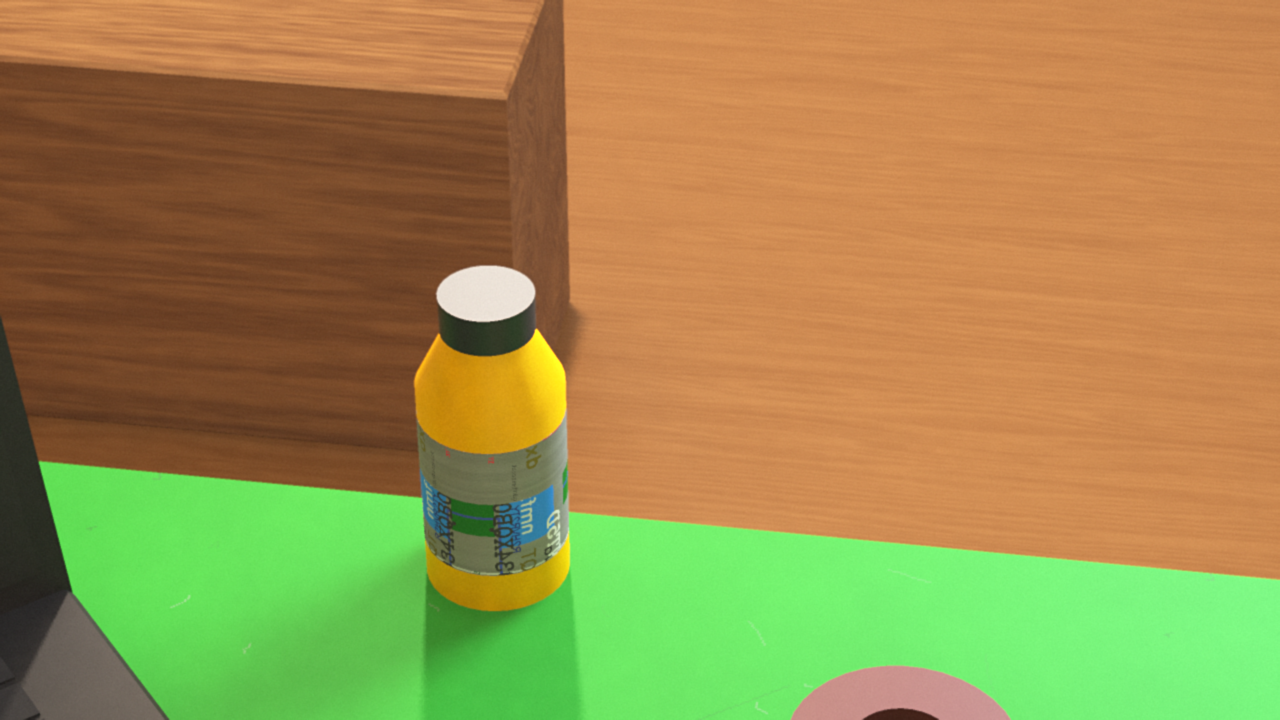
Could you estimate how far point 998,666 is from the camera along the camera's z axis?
2.672 feet

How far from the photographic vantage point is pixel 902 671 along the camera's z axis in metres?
0.785

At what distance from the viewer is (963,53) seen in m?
2.954

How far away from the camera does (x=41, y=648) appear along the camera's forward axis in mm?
805

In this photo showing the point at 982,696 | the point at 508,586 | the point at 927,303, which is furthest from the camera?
the point at 927,303

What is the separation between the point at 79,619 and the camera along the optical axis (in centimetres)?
81.6

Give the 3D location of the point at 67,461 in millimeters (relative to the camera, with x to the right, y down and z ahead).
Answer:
(-519, 92, 2353)

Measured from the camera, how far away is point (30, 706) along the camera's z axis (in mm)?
782

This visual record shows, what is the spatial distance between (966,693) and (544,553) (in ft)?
0.472

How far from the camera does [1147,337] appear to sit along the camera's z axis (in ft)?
8.215

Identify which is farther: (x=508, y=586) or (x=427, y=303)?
(x=427, y=303)

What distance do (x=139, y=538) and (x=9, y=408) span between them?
8.5cm

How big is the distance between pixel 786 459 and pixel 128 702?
1.593 m

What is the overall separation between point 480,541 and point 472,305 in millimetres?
81

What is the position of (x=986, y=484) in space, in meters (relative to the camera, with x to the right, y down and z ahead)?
(0.310, 0.111, 2.322)

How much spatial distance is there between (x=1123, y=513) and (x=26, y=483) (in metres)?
1.606

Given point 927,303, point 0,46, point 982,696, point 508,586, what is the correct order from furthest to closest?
point 927,303 > point 0,46 > point 508,586 > point 982,696

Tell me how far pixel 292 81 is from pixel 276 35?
76 mm

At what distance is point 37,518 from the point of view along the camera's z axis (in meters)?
0.815

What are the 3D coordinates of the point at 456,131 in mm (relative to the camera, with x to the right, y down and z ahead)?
(-152, -189, 2150)

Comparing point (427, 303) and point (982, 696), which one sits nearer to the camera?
point (982, 696)

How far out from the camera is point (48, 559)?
32.33 inches
